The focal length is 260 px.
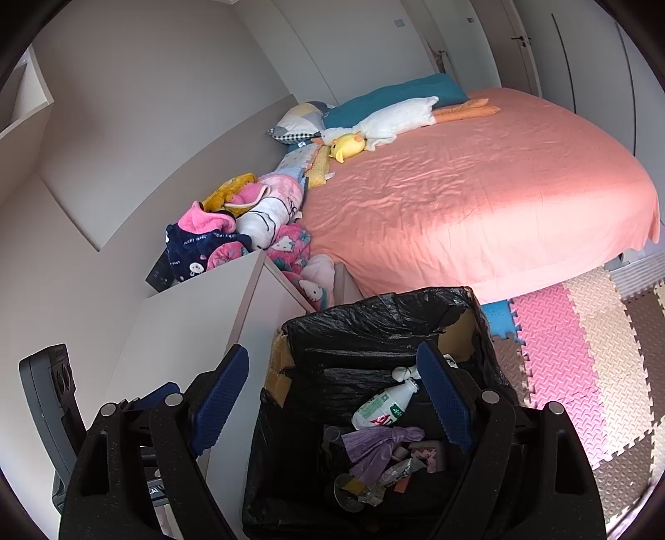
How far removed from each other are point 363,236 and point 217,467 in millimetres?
729

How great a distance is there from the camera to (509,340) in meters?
0.782

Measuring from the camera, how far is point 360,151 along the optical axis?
1.297 m

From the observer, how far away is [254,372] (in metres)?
0.354

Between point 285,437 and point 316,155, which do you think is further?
point 316,155

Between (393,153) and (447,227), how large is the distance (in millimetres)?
639

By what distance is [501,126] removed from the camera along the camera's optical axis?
2.897ft

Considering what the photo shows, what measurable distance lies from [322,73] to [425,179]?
219.0 cm

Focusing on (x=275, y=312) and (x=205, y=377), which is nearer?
(x=205, y=377)

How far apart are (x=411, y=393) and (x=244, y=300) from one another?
33.6 cm

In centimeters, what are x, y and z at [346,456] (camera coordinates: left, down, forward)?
(-2.6, 34.0, 40.6)

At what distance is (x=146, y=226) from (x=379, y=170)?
97.2cm

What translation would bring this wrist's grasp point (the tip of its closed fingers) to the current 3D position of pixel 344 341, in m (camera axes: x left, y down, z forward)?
(-0.019, 0.068, 0.298)

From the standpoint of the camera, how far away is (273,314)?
0.434m

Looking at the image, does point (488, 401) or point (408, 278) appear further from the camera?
point (408, 278)

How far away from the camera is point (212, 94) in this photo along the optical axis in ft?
3.459

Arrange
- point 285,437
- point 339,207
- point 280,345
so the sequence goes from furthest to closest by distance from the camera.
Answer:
point 339,207
point 280,345
point 285,437

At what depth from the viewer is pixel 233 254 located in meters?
0.617

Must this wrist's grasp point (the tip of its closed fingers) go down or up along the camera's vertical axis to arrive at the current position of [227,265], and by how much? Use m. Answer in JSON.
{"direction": "up", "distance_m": 0.065}

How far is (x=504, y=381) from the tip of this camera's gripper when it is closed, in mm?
202

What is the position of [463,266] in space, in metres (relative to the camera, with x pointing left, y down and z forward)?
(-0.425, -0.044, 0.752)

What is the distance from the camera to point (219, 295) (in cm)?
41.3

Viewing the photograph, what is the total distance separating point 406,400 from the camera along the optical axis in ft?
1.368

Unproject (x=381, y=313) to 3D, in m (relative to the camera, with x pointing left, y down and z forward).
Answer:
(-0.073, 0.051, 0.373)

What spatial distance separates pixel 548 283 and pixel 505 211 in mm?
401

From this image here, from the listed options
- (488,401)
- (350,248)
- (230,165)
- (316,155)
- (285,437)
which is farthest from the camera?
(316,155)

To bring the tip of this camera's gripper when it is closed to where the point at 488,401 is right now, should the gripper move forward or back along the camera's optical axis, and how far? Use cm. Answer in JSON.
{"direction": "back", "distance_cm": 6.1}
